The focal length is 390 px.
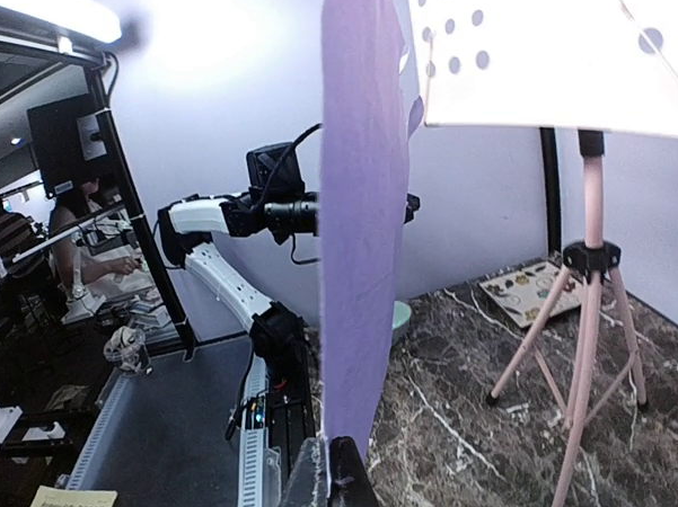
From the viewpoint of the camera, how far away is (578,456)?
408mm

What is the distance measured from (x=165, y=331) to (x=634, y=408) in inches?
43.62

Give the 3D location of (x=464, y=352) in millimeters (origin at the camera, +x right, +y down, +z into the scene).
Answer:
(237, 185, 689)

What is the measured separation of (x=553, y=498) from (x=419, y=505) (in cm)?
17.6

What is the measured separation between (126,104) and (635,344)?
0.99 metres

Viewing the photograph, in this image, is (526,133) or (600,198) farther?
(526,133)

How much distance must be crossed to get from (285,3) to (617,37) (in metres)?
0.70

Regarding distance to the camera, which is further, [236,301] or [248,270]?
[248,270]

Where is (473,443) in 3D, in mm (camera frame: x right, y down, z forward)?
(197, 275, 494)

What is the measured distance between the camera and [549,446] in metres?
0.44

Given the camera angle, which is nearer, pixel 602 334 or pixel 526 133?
pixel 602 334

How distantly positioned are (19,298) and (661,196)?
13.734ft

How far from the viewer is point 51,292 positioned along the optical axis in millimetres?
2757

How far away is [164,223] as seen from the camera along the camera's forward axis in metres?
0.68

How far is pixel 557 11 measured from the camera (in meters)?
0.23

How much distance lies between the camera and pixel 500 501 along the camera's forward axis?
1.286 ft

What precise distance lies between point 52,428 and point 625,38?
3.669 ft

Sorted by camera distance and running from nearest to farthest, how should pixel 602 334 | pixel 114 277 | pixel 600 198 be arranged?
pixel 600 198
pixel 602 334
pixel 114 277

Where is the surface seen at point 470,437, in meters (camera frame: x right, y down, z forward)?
(0.196, 0.271, 0.505)

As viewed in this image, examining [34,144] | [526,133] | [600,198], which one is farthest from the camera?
[526,133]

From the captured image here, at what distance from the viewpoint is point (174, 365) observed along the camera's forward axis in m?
0.86

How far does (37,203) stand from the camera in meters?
3.32

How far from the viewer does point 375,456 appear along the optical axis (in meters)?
0.52
